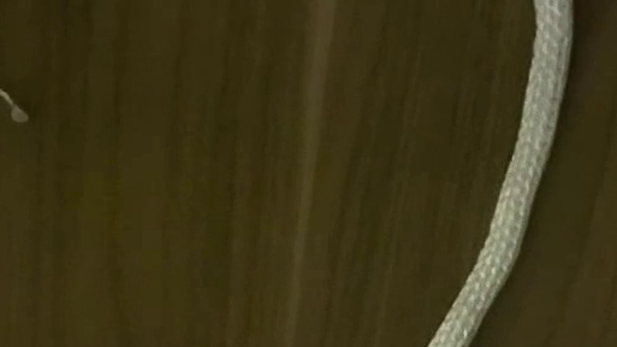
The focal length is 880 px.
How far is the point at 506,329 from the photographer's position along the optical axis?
0.35 meters

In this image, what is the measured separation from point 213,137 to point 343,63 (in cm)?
5.6

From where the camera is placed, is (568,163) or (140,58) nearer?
(140,58)

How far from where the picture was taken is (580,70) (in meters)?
0.35

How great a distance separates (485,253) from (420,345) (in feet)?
0.15

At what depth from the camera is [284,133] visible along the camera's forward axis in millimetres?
337

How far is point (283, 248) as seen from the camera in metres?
0.34

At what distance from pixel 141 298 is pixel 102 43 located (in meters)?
0.10

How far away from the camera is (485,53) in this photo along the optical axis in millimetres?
343

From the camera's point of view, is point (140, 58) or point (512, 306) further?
point (512, 306)

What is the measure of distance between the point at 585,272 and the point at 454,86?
94 mm

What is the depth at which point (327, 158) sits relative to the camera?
0.34 meters

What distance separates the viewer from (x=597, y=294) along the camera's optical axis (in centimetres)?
35.6

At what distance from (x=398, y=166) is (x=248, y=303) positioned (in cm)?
7.9

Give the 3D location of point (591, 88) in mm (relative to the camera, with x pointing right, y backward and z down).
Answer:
(111, -349, -33)

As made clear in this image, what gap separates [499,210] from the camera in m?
0.34

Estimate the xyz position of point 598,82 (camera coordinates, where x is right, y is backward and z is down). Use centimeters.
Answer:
(11.4, -35.0, -3.5)

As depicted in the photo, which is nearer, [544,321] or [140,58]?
[140,58]

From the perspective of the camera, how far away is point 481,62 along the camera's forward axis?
0.34m

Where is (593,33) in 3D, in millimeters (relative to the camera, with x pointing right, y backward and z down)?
(111, -348, -54)

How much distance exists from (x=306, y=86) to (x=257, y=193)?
0.04 m
